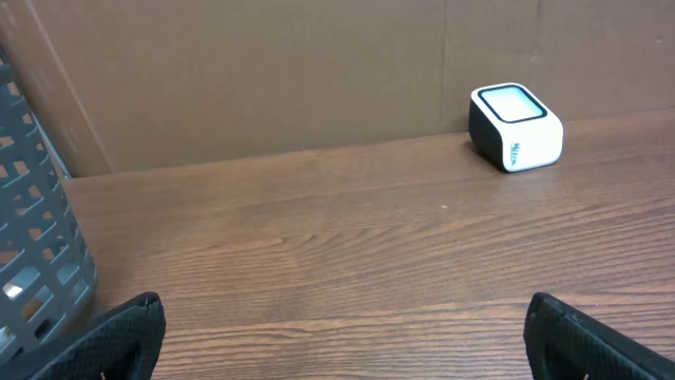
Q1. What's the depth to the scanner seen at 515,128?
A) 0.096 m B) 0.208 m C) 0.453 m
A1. C

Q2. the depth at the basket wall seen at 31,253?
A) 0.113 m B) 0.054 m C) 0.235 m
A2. C

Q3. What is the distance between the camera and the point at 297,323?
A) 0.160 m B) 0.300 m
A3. B

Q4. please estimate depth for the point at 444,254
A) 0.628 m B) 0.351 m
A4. B

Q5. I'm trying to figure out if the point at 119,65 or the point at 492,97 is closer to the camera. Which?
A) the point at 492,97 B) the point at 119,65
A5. A

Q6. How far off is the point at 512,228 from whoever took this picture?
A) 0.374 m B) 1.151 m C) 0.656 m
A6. A

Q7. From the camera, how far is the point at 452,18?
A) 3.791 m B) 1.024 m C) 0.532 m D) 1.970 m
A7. C

